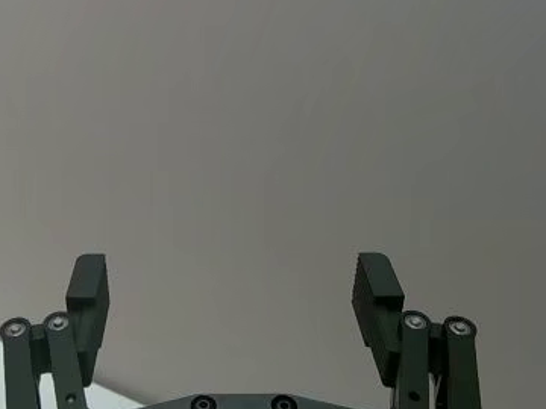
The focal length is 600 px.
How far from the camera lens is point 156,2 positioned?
331 millimetres

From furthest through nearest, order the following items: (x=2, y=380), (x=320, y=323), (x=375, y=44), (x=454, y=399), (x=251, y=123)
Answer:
(x=2, y=380) > (x=320, y=323) > (x=251, y=123) > (x=375, y=44) > (x=454, y=399)

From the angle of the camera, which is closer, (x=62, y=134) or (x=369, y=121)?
(x=369, y=121)

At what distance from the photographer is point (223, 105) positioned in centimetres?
34.0

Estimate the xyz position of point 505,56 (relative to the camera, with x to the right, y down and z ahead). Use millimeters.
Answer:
(107, -69, 286)

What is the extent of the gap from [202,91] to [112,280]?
156 mm

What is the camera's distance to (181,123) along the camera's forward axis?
353 millimetres

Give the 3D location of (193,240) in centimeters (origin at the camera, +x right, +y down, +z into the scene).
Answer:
(-5.1, 2.2, 37.8)

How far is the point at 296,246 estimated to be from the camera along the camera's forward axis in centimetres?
35.5

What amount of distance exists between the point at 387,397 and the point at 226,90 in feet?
0.66

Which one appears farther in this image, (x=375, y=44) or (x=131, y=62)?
(x=131, y=62)

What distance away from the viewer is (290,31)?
31.3 cm

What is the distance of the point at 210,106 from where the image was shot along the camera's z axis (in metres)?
0.34

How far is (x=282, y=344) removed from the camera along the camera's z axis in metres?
0.38

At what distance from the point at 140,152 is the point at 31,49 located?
0.337 ft

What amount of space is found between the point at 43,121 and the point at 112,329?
0.514 feet

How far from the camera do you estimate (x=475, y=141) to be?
30.4 cm

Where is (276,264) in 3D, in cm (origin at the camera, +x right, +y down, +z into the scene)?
(0.1, 3.5, 36.3)

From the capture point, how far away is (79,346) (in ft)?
0.49

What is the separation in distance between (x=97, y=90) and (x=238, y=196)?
0.11 m

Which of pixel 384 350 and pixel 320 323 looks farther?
pixel 320 323

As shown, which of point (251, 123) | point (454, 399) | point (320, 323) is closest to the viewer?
point (454, 399)

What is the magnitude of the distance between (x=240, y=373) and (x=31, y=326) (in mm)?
267
